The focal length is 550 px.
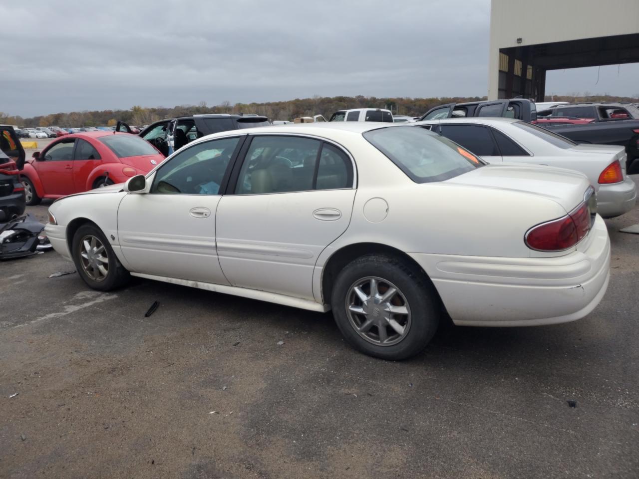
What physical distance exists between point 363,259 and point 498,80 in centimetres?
2521

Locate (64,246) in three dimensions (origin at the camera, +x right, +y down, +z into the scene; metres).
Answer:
(-2.59, 0.07, 5.55)

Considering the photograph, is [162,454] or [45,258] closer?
[162,454]

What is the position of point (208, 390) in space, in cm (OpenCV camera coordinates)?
(-70, 95, 343)

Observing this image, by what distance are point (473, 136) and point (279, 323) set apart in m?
3.83

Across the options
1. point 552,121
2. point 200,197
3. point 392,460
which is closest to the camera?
point 392,460

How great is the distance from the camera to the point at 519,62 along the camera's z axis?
29.8m

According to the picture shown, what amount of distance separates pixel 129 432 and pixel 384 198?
205cm

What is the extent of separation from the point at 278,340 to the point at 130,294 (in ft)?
6.47

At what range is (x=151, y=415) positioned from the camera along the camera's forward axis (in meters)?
3.18

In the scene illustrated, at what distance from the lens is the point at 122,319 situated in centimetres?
471

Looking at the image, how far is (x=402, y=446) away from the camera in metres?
2.78

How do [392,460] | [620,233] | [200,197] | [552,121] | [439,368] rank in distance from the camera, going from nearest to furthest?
[392,460] → [439,368] → [200,197] → [620,233] → [552,121]

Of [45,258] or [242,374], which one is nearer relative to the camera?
[242,374]

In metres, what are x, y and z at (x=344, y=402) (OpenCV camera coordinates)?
(0.15, 0.96, 3.22)

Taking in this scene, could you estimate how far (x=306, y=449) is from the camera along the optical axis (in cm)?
280

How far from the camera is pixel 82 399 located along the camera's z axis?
3.39m

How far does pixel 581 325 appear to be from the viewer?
414 centimetres

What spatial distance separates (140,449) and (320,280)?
1590 millimetres

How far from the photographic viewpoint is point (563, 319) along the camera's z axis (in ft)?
10.4

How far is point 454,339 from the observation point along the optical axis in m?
4.03

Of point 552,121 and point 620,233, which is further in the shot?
point 552,121

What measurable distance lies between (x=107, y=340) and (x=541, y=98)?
38372 millimetres
